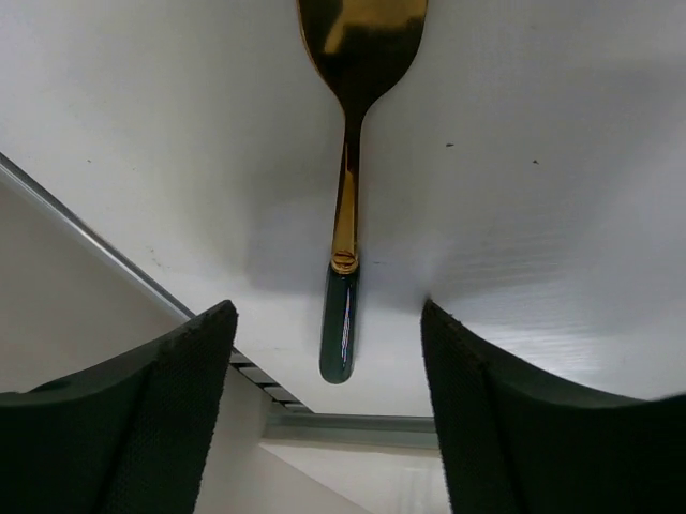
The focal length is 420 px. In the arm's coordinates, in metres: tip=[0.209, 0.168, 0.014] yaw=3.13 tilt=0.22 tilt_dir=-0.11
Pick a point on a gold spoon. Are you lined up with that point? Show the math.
Gold spoon: at (345, 214)
Going straight down, the gripper lands at: (325, 307)
Gap right in the picture ≈ 0.006 m
Gap up in the picture ≈ 0.045 m
Picture right, in the arm's axes = (cos(yaw), sin(yaw)) = (cos(3.13), sin(3.13)) = (-1.000, 0.012)
Picture up, in the arm's axes = (-sin(yaw), cos(yaw)) = (-0.012, -1.000)
Move = gap right · picture right + gap up · picture up = 0.006 · (-1.000, 0.012) + 0.045 · (-0.012, -1.000) = (-0.007, -0.045) m
New position = tip + move = (0.209, 0.168) + (-0.007, -0.045) = (0.202, 0.123) m
Length of the move = √((-0.007)² + (-0.045)²) = 0.046 m
Lined up (within 0.02 m)? 0.046 ≥ 0.02, so no
